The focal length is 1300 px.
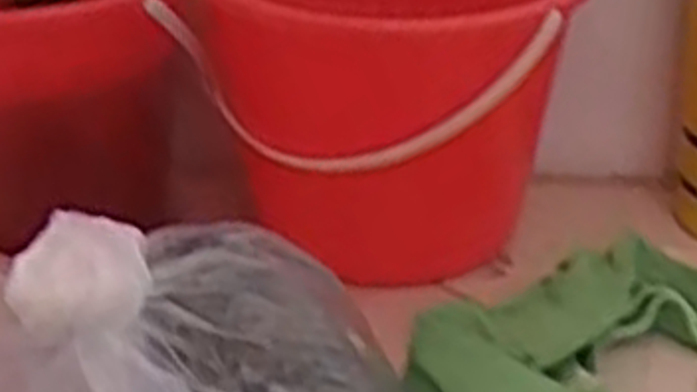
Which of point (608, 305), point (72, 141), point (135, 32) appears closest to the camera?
point (608, 305)

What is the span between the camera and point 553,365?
524 mm

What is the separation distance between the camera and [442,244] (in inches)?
24.61

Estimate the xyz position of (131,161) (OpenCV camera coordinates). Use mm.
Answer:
(-117, -18, 710)

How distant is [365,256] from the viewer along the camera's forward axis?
2.015 feet

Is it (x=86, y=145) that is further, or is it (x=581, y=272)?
(x=86, y=145)

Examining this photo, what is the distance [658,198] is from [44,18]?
35.0 cm

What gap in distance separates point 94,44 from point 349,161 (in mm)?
128

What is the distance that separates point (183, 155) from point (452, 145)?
21.4cm

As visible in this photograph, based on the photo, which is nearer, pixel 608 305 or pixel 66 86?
pixel 608 305

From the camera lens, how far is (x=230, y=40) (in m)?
0.549

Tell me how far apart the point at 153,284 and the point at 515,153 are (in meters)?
0.216

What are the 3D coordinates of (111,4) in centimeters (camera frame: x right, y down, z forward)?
(-10.1, -8.1, 56.5)

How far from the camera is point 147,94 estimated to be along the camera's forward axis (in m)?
0.655

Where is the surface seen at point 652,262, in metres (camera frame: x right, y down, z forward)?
(0.142, 0.031, 0.600)

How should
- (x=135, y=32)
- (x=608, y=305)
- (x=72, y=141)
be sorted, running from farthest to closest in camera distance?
(x=72, y=141)
(x=135, y=32)
(x=608, y=305)

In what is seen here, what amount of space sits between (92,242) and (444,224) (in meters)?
0.198

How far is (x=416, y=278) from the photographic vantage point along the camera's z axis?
2.096 feet

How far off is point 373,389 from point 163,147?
0.983 ft

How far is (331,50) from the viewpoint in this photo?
551mm

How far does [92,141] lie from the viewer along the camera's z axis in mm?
676

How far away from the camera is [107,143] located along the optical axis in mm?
682

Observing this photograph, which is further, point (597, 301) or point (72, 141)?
point (72, 141)
